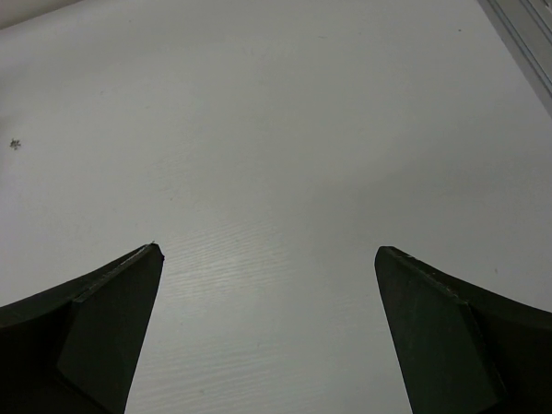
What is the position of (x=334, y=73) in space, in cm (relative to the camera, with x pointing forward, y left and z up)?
(41.2, -6.6, 15.2)

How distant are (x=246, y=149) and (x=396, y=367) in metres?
0.253

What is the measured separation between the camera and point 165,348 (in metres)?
0.334

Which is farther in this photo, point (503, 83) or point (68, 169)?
point (68, 169)

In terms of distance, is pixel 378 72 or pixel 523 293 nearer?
pixel 523 293

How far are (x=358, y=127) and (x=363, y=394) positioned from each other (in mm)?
248

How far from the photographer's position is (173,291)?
0.353 metres

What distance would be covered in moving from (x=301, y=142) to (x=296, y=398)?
0.243 metres

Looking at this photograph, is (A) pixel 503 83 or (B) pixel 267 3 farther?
(B) pixel 267 3

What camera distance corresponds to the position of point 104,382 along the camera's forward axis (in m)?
0.100

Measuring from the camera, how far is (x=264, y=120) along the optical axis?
408mm

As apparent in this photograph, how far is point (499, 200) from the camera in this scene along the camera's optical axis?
1.056ft

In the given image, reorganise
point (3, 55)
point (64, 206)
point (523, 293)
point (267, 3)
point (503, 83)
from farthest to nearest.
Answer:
point (3, 55) > point (267, 3) > point (64, 206) > point (503, 83) > point (523, 293)

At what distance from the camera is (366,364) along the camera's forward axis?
29.5 centimetres

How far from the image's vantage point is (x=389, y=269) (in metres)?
0.132

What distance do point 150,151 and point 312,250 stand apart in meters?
0.228

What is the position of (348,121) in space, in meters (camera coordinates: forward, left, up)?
(0.384, -0.077, 0.091)

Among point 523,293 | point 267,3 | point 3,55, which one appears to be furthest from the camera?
point 3,55

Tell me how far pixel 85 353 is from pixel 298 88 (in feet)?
1.228

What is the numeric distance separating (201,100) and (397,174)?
0.808ft

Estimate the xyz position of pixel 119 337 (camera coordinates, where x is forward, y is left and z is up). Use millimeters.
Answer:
(110, 48, -40)

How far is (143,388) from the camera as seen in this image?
0.324 meters

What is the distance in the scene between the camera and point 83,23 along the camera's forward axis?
1.807 ft
